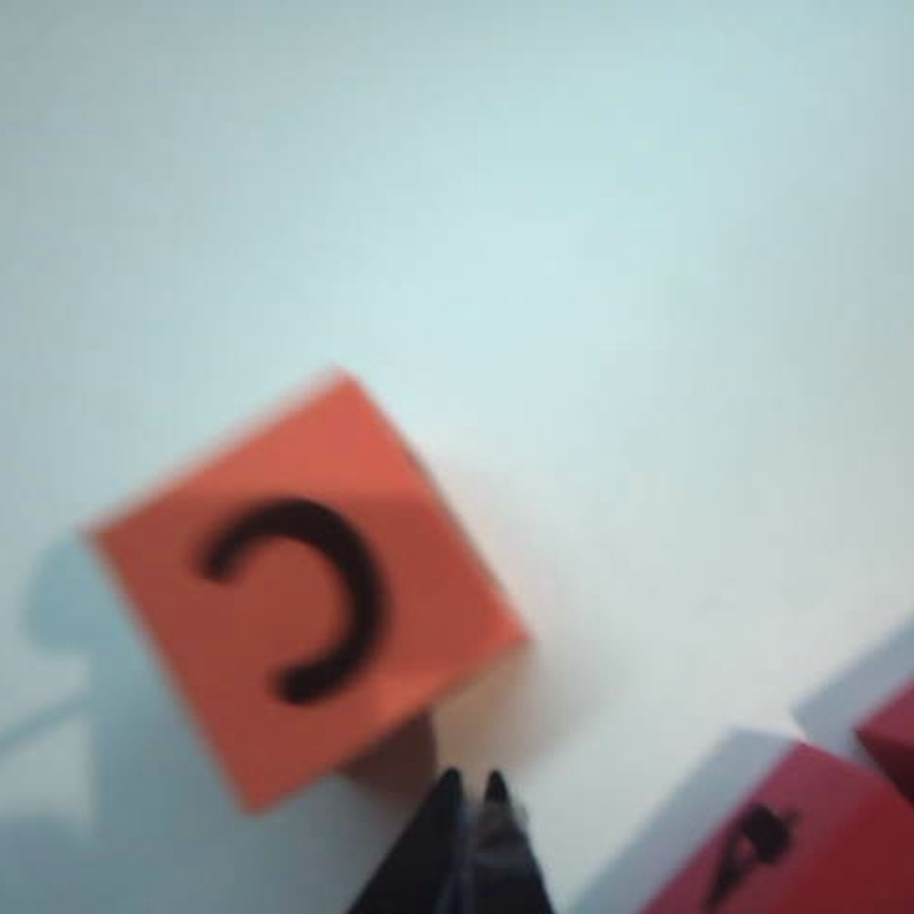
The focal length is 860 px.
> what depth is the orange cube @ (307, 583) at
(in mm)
132 mm.
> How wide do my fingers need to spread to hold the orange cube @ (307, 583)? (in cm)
5 cm.
